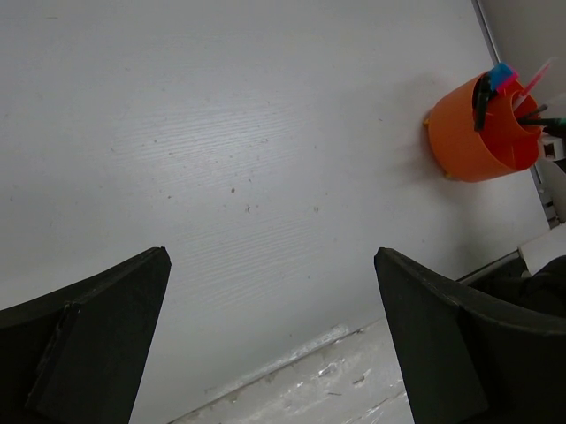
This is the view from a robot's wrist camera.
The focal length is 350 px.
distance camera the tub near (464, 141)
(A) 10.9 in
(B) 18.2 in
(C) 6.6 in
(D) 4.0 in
(B) 18.2 in
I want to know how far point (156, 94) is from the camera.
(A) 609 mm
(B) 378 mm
(B) 378 mm
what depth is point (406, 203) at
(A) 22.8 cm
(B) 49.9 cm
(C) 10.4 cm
(B) 49.9 cm
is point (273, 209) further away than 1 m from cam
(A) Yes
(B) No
(B) No
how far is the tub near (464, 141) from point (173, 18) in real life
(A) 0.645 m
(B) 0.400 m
(B) 0.400 m
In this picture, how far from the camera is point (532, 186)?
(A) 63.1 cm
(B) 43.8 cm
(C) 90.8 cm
(A) 63.1 cm
